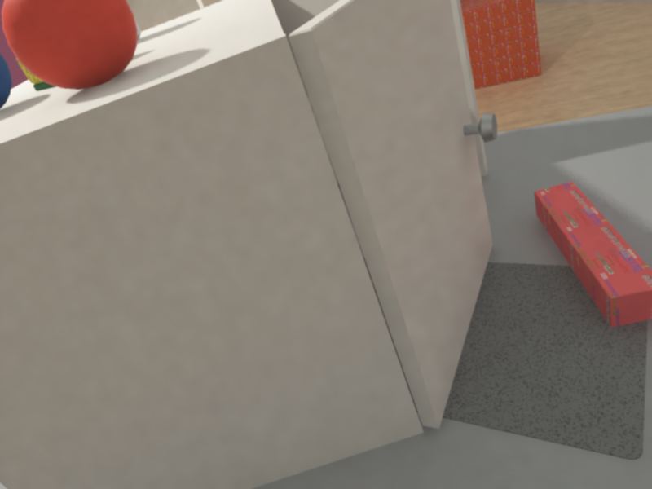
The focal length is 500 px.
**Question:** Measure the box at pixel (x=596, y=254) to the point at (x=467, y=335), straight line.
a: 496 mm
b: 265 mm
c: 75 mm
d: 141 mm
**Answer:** d

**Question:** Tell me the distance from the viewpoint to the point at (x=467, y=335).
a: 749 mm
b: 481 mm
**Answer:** b

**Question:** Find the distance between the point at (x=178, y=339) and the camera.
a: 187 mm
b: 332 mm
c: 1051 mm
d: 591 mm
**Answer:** b

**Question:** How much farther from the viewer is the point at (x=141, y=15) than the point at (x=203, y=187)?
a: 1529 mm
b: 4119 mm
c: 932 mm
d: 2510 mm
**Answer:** a

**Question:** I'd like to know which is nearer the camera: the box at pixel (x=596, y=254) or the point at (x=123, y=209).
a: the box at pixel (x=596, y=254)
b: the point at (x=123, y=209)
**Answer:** b

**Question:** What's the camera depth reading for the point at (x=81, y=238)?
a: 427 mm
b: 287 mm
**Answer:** b

